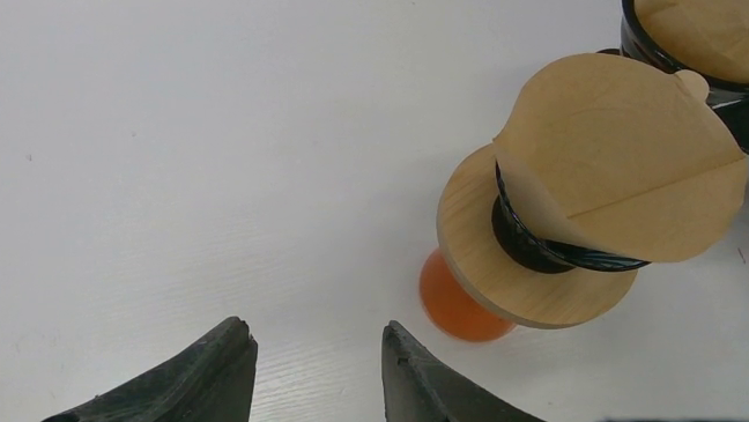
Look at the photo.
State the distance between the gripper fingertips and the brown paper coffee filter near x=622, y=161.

16.1 centimeters

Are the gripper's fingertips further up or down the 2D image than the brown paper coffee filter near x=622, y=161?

down

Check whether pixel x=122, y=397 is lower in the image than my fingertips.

yes

